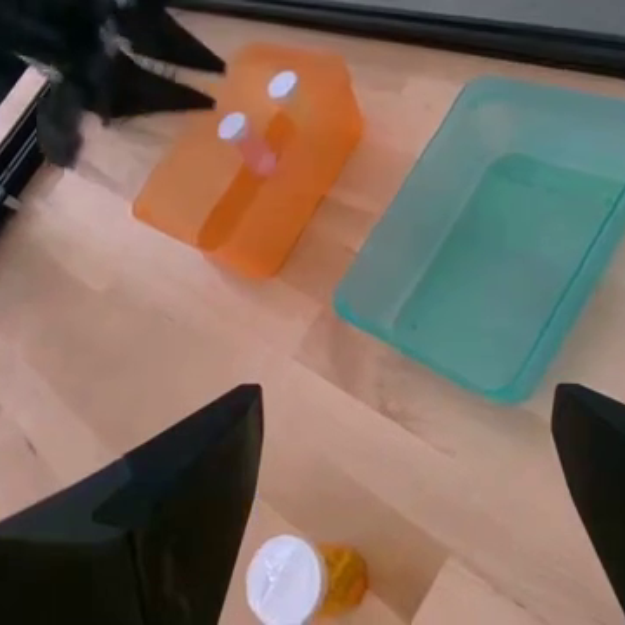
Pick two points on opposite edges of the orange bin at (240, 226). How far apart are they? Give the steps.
Actual size ≈ 19.9 cm
Edge pixels: (201, 249), (315, 52)
Apparent size = √((315 − 201)² + (249 − 52)²) = 228 px
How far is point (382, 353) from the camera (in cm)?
40.2
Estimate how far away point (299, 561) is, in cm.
29.6
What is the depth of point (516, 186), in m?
0.404
